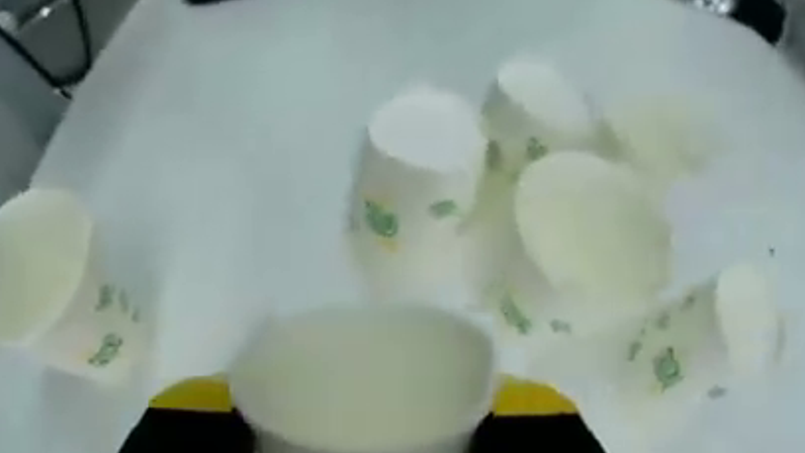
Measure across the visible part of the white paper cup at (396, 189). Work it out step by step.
True size ≈ 5.3 cm
Edge pixels: (355, 183), (474, 201)
Apparent size = √((474 - 355)² + (201 - 183)²) = 120 px
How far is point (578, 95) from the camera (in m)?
0.195
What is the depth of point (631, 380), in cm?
15.5
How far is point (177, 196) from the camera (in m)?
0.248
